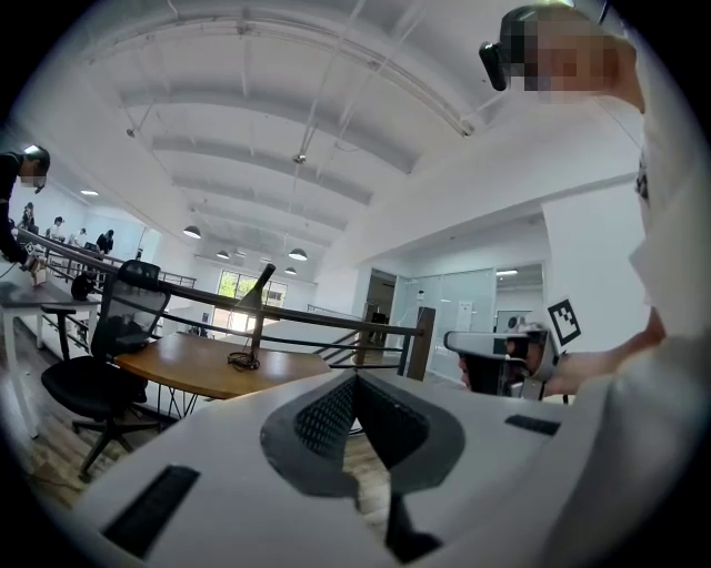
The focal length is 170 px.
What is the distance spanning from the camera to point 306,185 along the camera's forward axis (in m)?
3.618

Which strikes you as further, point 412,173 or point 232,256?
point 232,256

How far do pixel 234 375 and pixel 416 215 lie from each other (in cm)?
253.5

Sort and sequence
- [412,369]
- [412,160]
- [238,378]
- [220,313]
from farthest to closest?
[220,313]
[412,160]
[412,369]
[238,378]

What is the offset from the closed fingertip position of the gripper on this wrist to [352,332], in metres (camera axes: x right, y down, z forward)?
(-0.053, 0.841, 3.003)

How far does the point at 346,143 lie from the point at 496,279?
3662 millimetres

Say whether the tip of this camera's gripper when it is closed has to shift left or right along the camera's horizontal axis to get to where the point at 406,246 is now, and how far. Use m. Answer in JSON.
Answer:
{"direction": "right", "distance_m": 0.758}

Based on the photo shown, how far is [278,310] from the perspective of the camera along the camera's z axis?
1.128 meters

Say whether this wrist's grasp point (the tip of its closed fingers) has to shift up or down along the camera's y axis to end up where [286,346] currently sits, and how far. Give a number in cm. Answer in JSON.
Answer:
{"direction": "down", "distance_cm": 92.3}

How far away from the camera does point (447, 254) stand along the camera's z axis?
3333 mm

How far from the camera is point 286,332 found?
8.400 ft

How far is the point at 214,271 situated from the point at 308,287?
13.334 feet

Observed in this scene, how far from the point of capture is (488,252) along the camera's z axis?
8.898 ft

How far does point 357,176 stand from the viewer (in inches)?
126.20

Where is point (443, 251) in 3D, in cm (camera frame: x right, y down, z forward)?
(182.9, -70.5, 319.1)

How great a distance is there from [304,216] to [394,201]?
299.1cm

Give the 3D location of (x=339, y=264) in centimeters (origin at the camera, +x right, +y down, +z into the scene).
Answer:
(-45.6, -60.5, 483.7)

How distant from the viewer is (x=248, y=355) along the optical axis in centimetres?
80.6

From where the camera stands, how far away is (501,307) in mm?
4777

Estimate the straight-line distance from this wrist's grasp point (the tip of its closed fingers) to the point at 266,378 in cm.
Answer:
77.9

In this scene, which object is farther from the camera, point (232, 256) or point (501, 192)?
point (232, 256)

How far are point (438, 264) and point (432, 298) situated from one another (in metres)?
0.903

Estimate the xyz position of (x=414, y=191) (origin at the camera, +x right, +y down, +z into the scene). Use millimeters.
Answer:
(931, -1468, 2332)

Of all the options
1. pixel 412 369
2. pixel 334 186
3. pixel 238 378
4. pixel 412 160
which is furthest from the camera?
pixel 334 186

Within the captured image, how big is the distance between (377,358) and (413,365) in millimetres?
2751

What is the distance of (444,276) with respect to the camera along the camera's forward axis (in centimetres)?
383.7
